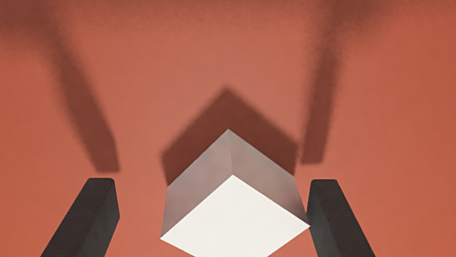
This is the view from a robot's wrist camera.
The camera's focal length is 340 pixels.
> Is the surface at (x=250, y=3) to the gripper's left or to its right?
Right.
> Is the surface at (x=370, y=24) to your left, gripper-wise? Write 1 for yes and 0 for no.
0
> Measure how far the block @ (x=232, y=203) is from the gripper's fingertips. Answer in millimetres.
approx 13 millimetres
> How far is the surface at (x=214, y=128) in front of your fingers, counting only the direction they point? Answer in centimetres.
Around 1.1 centimetres to go.
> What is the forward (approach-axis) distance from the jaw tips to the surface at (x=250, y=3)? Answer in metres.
0.007 metres in the pointing direction.
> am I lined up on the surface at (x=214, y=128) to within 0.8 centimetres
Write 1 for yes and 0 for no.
0
